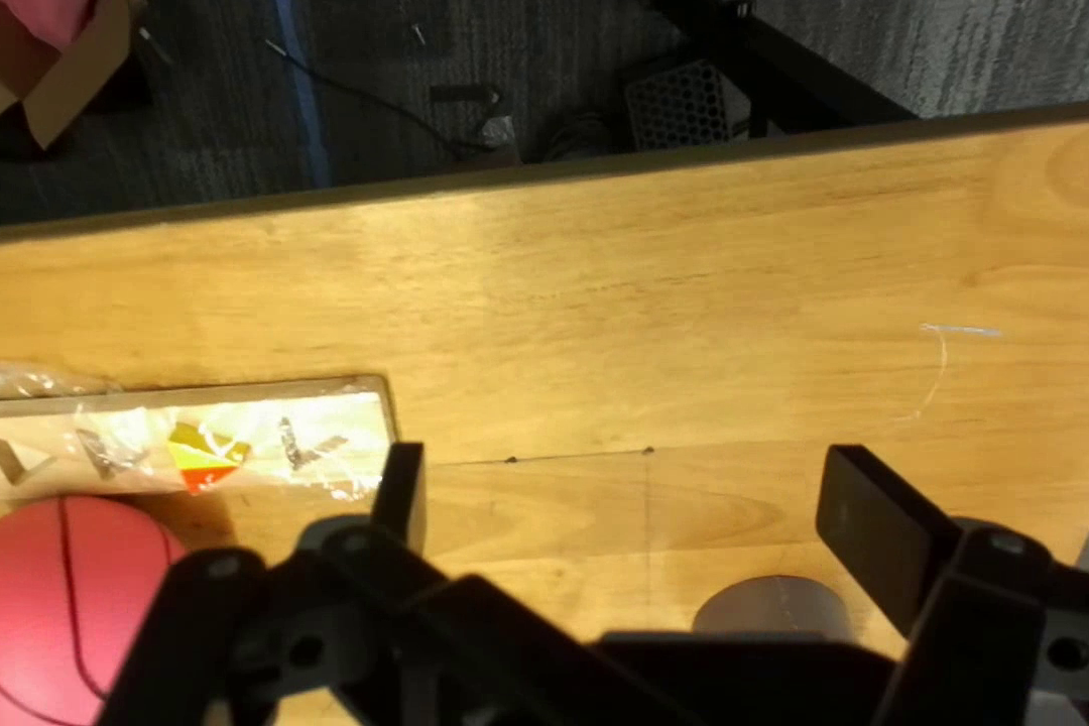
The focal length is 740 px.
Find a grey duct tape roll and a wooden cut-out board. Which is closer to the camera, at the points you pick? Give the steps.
Grey duct tape roll: at (769, 602), depth ≈ 41.0 cm
Wooden cut-out board: at (158, 424), depth ≈ 34.8 cm
Comparison: 34.8 < 41.0
Closer to the camera: wooden cut-out board
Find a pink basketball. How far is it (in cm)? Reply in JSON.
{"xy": [33, 609], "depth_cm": 31.7}
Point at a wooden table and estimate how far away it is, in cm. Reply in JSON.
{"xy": [593, 282], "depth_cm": 31.5}
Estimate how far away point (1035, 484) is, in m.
0.37
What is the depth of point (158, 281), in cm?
32.3
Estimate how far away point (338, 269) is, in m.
0.32
